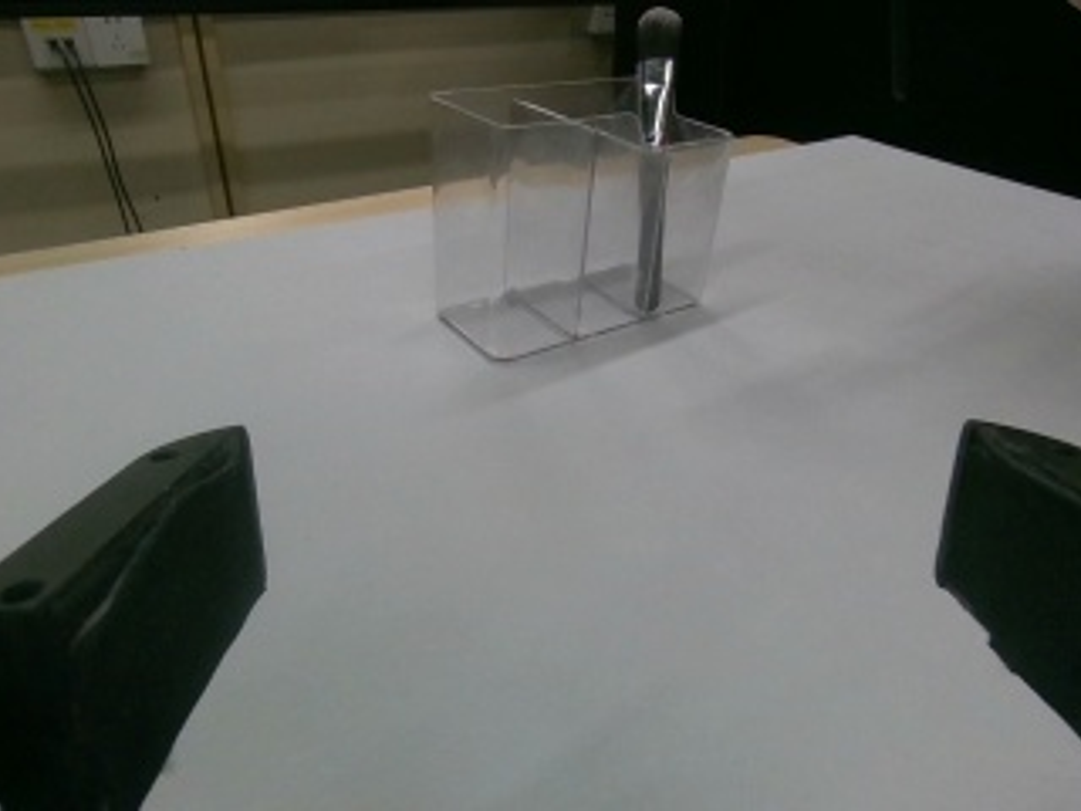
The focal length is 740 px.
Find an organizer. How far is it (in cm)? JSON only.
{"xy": [579, 211], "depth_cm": 29.8}
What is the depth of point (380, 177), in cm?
158.5
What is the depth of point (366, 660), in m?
0.194
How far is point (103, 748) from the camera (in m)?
0.059
